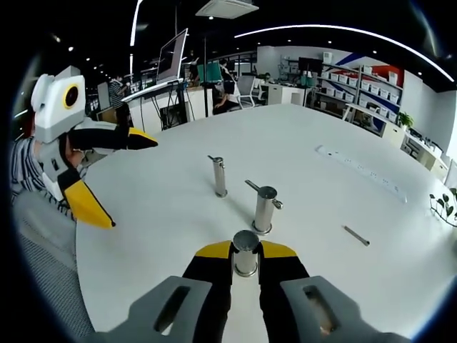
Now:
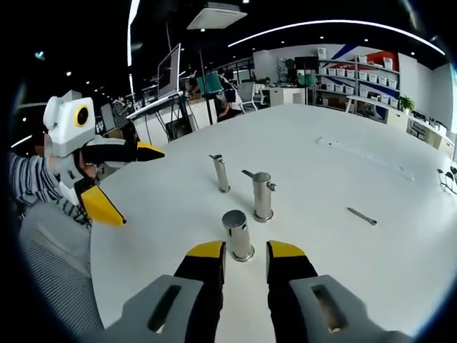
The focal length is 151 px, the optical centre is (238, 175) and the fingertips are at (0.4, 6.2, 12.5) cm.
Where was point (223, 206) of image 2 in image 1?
[219, 212]
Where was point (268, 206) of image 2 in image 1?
[269, 220]
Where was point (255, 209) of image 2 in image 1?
[254, 221]
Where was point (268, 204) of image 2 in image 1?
[268, 219]
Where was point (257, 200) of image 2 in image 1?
[258, 214]
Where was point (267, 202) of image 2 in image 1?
[268, 217]
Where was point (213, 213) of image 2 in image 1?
[208, 219]
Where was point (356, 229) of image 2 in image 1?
[350, 249]
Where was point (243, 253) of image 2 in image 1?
[246, 268]
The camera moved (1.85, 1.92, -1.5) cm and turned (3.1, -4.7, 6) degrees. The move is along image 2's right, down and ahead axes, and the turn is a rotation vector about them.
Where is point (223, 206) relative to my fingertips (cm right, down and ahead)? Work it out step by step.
In image 1: (219, 212)
Lens distortion: small
With the camera's turn undone = (219, 212) rotated by (-3.1, 4.7, -6) degrees = (236, 222)
Shift in y = 222 − 206 = 16 px
Pixels from centre = 222 − 175 = 47 px
Depth = (focal length × move down − pixels from centre × move ahead) ÷ shift = (151 × 1.92 − 47 × (-1.5)) ÷ 16 = (289.92 − (-70.5)) ÷ 16 = 360.42 ÷ 16 = 22.5 cm
Right of the camera ≈ -2.1 cm
Down from the camera ≈ 4.8 cm
From the fingertips = (right, down, depth) − fingertips = (-2.1, 4.8, 22.5) − (0.4, 6.2, 12.5) = (-2.5, -1.4, 10.0) cm
If I closed now, would that point be between the fingertips? no
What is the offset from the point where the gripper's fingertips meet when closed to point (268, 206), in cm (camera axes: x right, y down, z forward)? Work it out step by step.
In image 1: (269, 220)
Lens distortion: small
With the camera's turn undone = (269, 220) rotated by (-3.1, 4.7, -6) degrees = (288, 226)
Shift in x = 288 − 268 = 20 px
Pixels from centre = 288 − 238 = 50 px
Depth = (focal length × move right − pixels from centre × move ahead) ÷ shift = (151 × 1.85 − 50 × (-1.5)) ÷ 20 = (279.35 − (-75)) ÷ 20 = 354.35 ÷ 20 = 17.7 cm
Right of the camera ≈ 3.7 cm
Down from the camera ≈ 3.7 cm
From the fingertips = (right, down, depth) − fingertips = (3.7, 3.7, 17.7) − (0.4, 6.2, 12.5) = (3.3, -2.5, 5.2) cm
If I closed now, would that point be between the fingertips? no
